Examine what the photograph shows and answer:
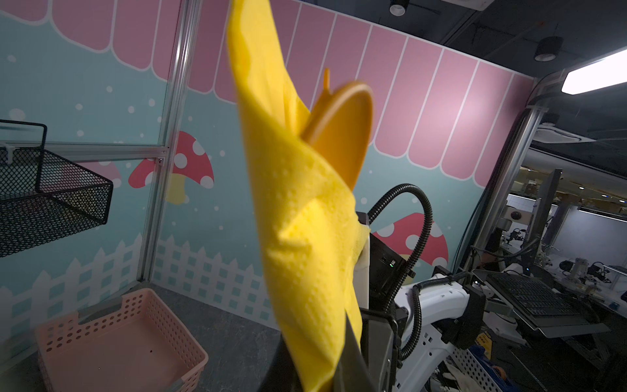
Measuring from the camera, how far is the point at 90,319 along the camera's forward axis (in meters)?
0.52

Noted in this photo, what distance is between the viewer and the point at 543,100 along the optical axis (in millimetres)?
577

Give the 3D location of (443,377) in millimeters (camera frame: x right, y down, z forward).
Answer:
(420, 589, 731)

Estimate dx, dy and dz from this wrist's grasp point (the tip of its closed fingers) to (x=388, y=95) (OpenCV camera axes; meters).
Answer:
(0.208, -0.307, 0.544)

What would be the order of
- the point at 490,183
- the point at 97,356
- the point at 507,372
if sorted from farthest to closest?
the point at 507,372 → the point at 490,183 → the point at 97,356

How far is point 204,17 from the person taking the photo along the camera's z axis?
659 mm

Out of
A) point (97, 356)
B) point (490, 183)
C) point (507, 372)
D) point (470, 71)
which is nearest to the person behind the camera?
point (97, 356)

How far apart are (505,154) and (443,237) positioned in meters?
0.28

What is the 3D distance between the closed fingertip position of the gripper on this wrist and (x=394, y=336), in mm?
133

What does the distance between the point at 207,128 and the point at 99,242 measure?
419 mm

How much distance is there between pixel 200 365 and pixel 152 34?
77.1cm

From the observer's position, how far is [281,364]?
6.2 centimetres

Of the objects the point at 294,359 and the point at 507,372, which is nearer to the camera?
the point at 294,359

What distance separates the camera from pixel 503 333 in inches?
40.06

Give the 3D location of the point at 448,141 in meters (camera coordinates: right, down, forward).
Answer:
(0.386, -0.131, 0.645)

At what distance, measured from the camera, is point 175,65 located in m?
0.66

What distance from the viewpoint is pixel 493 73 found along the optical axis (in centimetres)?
61.0

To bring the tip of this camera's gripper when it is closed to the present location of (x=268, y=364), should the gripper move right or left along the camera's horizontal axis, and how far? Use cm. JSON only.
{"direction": "left", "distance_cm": 13.7}

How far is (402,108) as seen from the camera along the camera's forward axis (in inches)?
25.24

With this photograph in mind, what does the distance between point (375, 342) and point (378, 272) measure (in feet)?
0.35

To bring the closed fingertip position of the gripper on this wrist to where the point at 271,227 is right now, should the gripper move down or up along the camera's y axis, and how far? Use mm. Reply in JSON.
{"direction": "up", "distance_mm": 42}

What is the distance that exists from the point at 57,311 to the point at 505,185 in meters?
1.23

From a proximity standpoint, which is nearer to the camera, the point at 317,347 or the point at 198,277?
the point at 317,347

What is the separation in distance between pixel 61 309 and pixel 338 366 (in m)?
0.85

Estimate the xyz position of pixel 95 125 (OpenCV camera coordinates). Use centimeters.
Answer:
(-52.1, -13.9, 51.1)

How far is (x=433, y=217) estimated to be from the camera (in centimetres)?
68.3

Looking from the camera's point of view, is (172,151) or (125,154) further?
(172,151)
